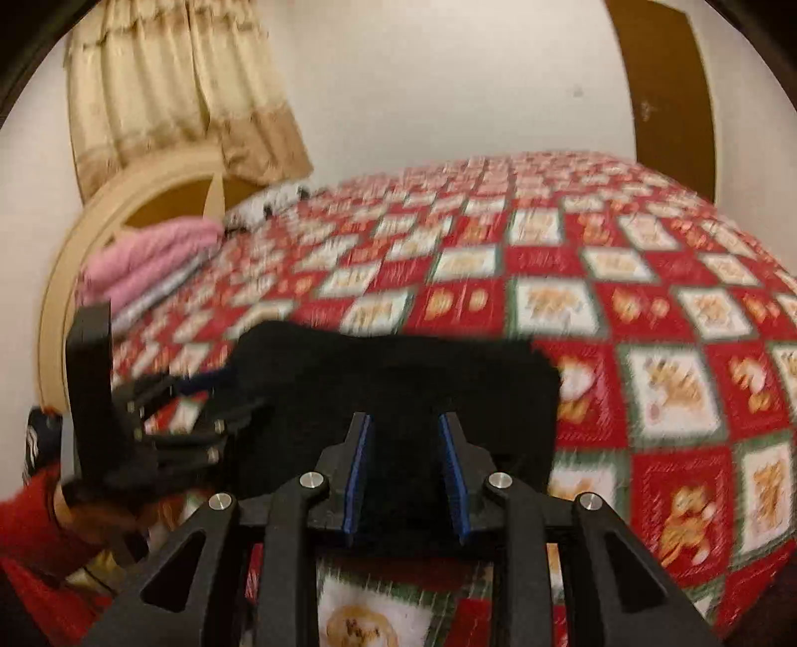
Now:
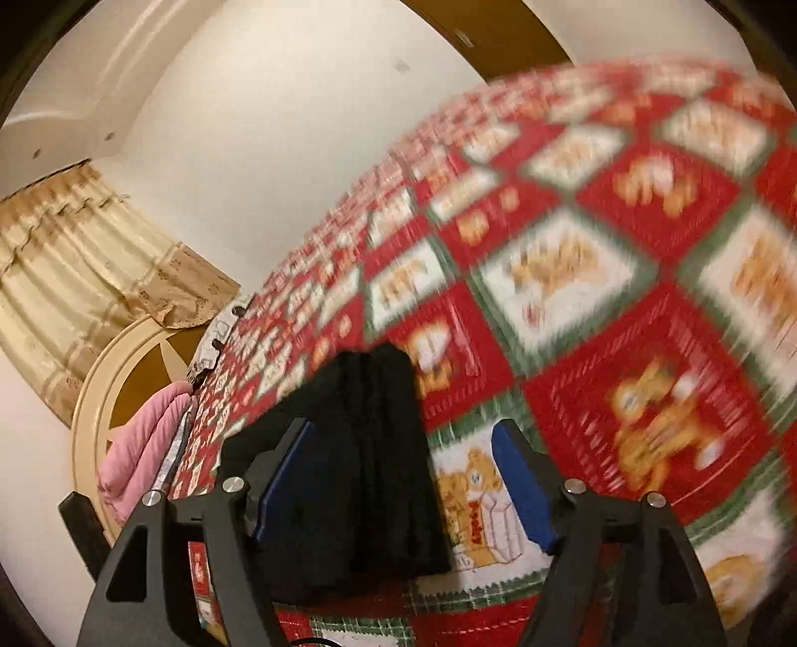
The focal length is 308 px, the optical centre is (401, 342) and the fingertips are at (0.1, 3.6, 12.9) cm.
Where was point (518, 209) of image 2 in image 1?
[664, 319]
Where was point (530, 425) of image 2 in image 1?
[627, 485]
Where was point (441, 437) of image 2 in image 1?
[564, 458]
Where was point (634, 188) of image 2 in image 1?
[741, 373]
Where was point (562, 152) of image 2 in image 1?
[706, 299]
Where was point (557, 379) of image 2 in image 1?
[652, 464]
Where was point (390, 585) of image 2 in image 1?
[455, 564]
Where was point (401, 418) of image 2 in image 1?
[536, 423]
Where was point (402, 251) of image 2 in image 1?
[556, 274]
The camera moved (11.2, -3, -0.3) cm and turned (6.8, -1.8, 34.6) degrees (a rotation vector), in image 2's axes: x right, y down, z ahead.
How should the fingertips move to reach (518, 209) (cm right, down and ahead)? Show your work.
Match in image 1: (664, 319)
Lens distortion: too large to triangulate
Estimated depth ≈ 21.0 cm
Right of the camera ≈ 9.1 cm
Down from the camera ≈ -10.3 cm
From the fingertips = (right, down, depth) - fingertips = (9.1, -10.3, 21.0) - (0.1, 3.6, 12.9) = (9.0, -13.9, 8.1) cm
Between the fingers? no
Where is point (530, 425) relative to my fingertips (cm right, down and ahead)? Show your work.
Match in image 1: (627, 485)
Lens distortion: too large to triangulate
Estimated depth ≈ 12.5 cm
Right of the camera ≈ 5.8 cm
Down from the camera ≈ 3.7 cm
From the fingertips = (right, down, depth) - fingertips = (5.8, 3.7, 12.5) - (0.1, 3.6, 12.9) = (5.7, 0.1, -0.4) cm
Between the fingers? no
